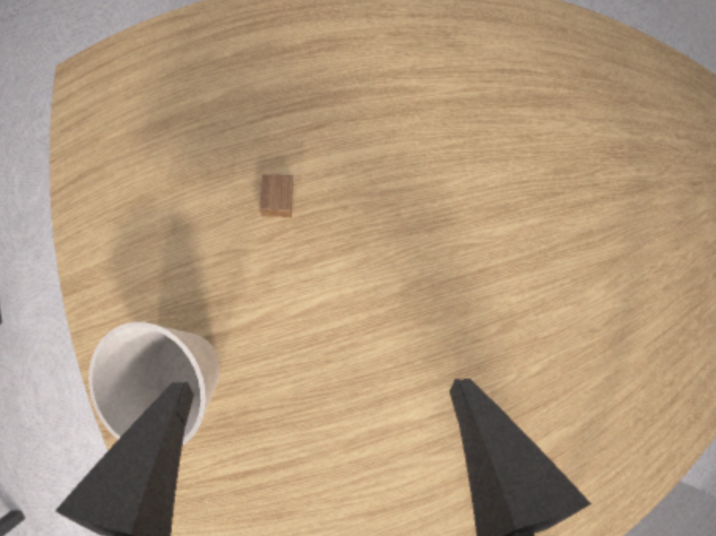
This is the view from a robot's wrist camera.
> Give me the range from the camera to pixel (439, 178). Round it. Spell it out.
Thirty centimetres
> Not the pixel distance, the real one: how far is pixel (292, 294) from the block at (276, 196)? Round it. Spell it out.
Eight centimetres
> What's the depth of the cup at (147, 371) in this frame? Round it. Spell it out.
Twenty-two centimetres
